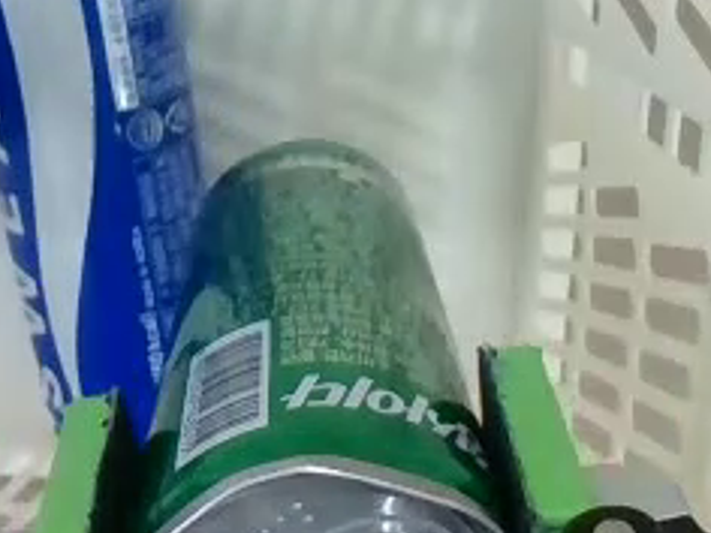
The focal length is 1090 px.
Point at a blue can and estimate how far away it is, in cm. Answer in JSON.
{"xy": [73, 34], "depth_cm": 22.0}
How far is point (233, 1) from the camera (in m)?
0.281
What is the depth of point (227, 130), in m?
0.287
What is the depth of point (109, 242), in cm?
23.1
